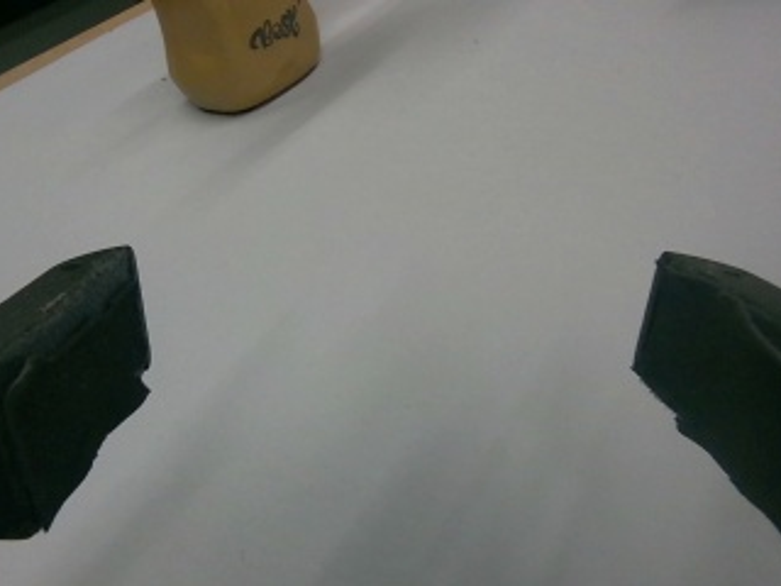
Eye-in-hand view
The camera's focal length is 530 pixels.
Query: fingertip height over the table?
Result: 4.3 centimetres
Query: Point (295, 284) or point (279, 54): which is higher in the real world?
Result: point (279, 54)
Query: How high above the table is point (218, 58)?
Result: 3.2 centimetres
